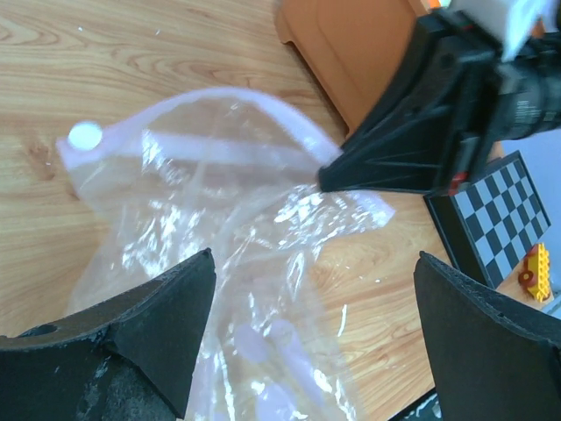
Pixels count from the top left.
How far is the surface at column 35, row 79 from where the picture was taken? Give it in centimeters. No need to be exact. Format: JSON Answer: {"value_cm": 29}
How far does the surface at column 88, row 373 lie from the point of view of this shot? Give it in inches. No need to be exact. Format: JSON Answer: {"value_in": 3}
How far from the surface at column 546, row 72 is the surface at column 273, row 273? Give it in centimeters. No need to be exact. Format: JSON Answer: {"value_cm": 25}
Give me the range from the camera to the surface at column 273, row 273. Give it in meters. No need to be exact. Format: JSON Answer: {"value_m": 0.34}
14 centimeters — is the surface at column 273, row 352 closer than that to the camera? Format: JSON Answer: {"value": false}
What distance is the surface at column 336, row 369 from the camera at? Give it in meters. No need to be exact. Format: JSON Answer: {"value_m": 0.36}
